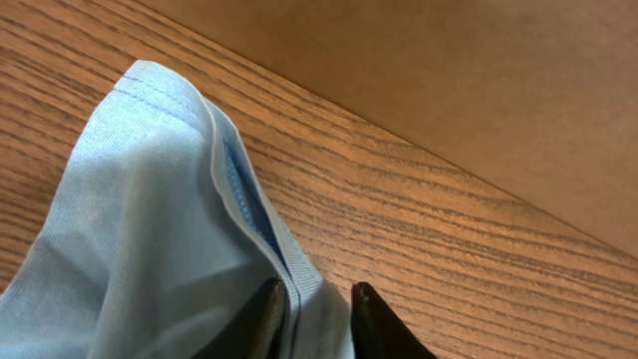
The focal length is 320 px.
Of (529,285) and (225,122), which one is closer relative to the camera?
(225,122)

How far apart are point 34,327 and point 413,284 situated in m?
0.13

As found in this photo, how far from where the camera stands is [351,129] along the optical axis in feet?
0.51

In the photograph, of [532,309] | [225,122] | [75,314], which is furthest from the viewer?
[532,309]

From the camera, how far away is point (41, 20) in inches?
5.06

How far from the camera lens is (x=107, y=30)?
0.14 metres

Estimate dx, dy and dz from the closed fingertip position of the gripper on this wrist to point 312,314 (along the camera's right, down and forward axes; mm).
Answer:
(-2, 13, 17)

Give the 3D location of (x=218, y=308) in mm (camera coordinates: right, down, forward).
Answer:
(-35, 44, 110)

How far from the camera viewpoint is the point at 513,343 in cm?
14.5

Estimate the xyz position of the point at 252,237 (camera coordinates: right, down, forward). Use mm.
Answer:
(-24, 21, 116)

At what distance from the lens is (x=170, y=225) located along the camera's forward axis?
0.362 feet

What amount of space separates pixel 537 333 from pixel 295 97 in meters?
0.16

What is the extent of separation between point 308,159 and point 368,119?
0.123 feet

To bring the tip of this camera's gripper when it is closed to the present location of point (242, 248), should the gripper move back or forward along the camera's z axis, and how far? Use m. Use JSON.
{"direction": "forward", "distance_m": 0.020}

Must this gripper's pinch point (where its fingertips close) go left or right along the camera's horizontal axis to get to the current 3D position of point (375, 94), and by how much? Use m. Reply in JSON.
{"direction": "right", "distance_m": 0.025}

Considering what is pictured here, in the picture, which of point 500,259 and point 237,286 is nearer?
point 237,286

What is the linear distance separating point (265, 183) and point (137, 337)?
0.07 m

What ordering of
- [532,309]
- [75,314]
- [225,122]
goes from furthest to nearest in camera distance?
[532,309], [225,122], [75,314]

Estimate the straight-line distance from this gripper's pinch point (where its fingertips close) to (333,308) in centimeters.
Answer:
2.6

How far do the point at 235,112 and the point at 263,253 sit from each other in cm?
6.3

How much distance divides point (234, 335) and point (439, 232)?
116 millimetres

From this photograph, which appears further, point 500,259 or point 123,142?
point 500,259

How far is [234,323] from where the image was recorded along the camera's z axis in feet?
0.22

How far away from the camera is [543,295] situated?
159 mm

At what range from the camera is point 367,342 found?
0.07 m

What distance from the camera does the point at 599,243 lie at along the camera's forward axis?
18.0cm

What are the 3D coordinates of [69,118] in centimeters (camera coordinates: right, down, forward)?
(-9.4, -2.3, 12.0)
